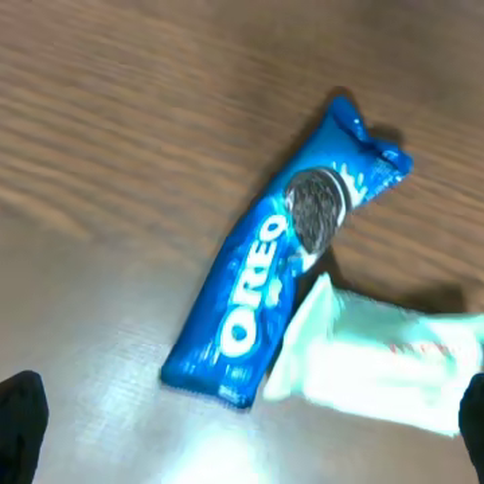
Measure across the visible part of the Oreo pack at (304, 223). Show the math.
Real span ≈ 18.7 cm
Edge pixels: (191, 391), (367, 132)
Span in pixels = √((367 - 191)² + (391 - 132)²) = 313 px
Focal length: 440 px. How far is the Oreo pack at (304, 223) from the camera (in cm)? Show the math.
Distance = focal length · real span / span in pixels = 440 · 18.7 / 313 = 26.3 cm
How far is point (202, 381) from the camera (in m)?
0.261
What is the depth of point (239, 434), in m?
0.283
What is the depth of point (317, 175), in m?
0.242
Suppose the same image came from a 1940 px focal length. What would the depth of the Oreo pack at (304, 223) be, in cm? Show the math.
Distance = focal length · real span / span in pixels = 1940 · 18.7 / 313 = 115.9 cm
